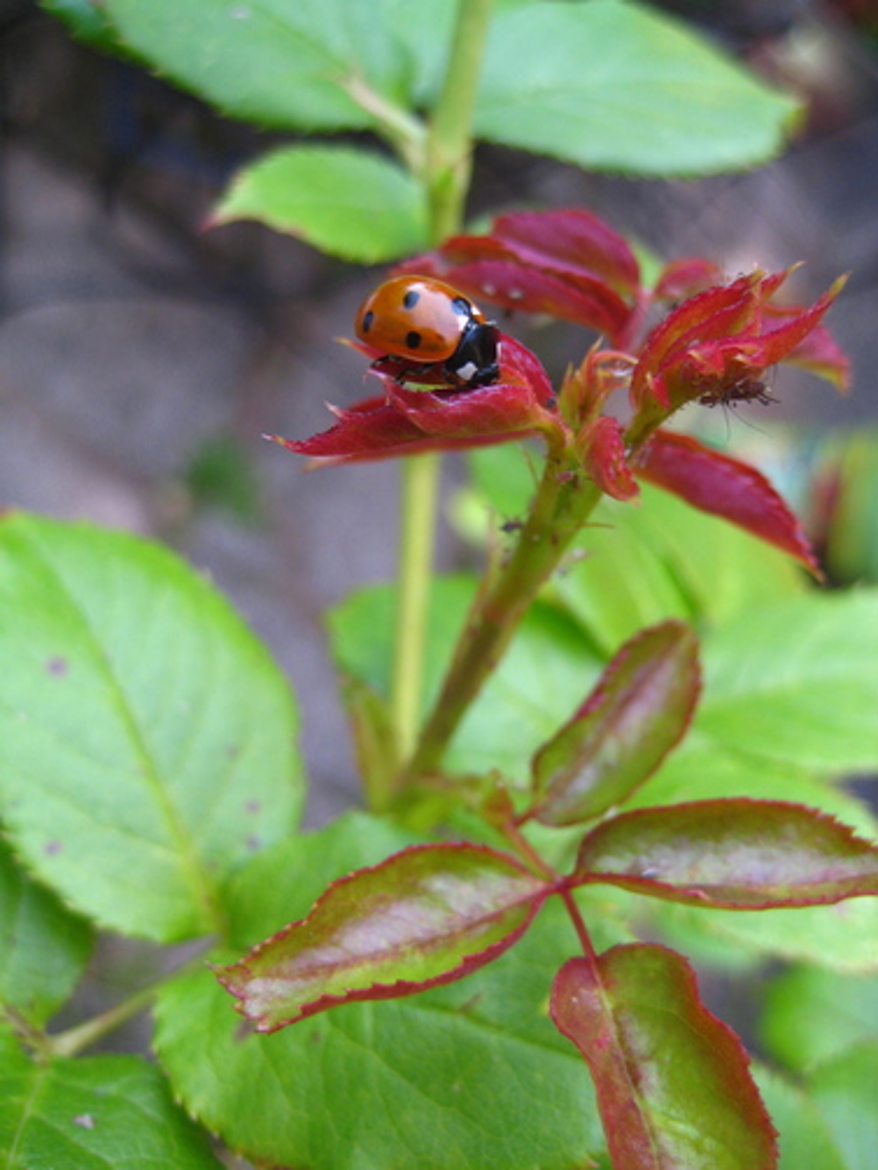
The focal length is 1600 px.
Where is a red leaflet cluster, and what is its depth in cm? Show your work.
Location: (648, 369)
Endpoints: (275, 439), (844, 378)
Size in pixels = √((844 − 275)² + (439 − 378)²) = 572 px
True size ≈ 2.8 cm
Depth = focal length × true size ÷ size in pixels = 1600 × 2.8 ÷ 572 = 7.8 cm
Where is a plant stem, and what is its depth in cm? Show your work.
Location: (506, 604)
Endpoints: (406, 784), (576, 474)
Size in pixels = √((576 − 406)² + (784 − 474)²) = 354 px
True size ≈ 1.9 cm
Depth = focal length × true size ÷ size in pixels = 1600 × 1.9 ÷ 354 = 8.6 cm
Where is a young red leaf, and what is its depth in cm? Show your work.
Location: (390, 933)
Endpoints: (234, 994), (536, 877)
Size in pixels = √((536 − 234)² + (994 − 877)²) = 324 px
True size ≈ 1.6 cm
Depth = focal length × true size ÷ size in pixels = 1600 × 1.6 ÷ 324 = 7.9 cm
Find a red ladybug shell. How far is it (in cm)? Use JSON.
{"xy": [415, 318], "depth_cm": 8.3}
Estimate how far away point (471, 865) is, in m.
0.08
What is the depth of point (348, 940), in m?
0.08
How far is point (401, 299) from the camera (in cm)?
8.4
